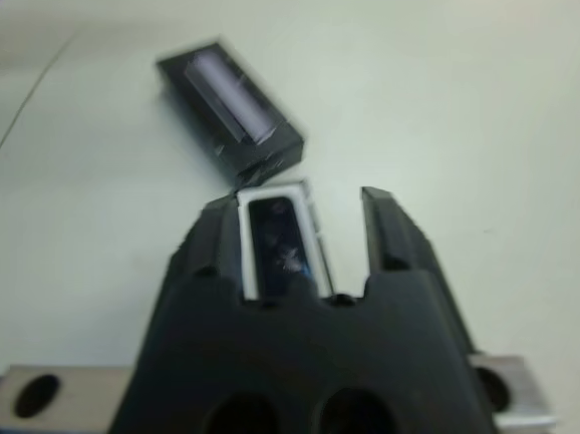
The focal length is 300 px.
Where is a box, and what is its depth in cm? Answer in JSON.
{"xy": [240, 125], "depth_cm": 18.8}
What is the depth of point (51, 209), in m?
0.18
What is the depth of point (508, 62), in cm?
29.9
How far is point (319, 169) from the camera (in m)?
0.21
